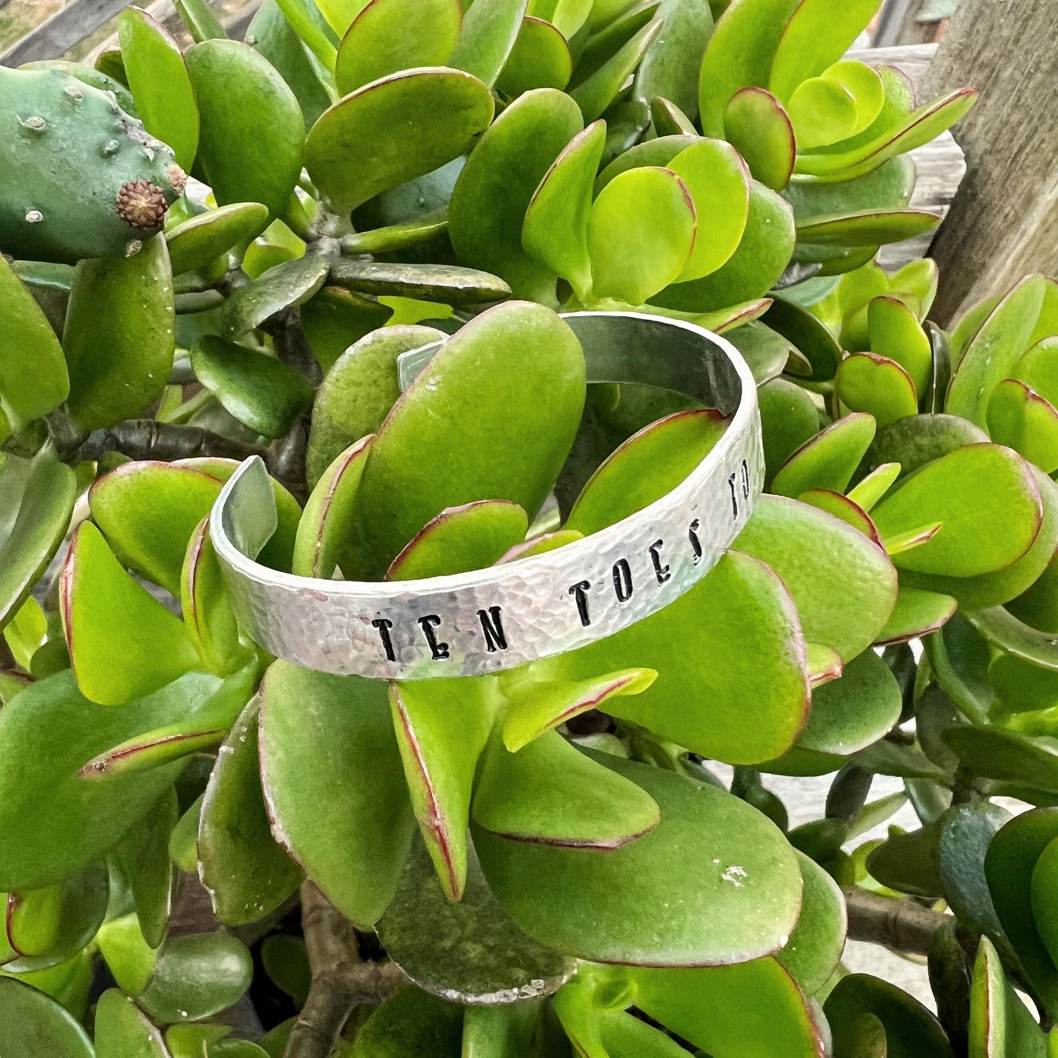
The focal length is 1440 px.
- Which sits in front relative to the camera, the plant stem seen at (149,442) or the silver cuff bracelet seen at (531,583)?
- Of the plant stem seen at (149,442) and the silver cuff bracelet seen at (531,583), the lower depth value goes to the silver cuff bracelet.
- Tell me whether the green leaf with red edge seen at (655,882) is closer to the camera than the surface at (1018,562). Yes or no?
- Yes
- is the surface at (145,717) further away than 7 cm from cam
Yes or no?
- Yes
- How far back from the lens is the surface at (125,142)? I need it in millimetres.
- The surface at (125,142) has a depth from the camera of 174 mm.
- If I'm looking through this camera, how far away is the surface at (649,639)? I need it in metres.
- The surface at (649,639) lies at roughly 0.170 m from the camera.
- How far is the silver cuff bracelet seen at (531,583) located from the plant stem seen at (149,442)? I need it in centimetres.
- The silver cuff bracelet seen at (531,583) and the plant stem seen at (149,442) are 7.2 cm apart.
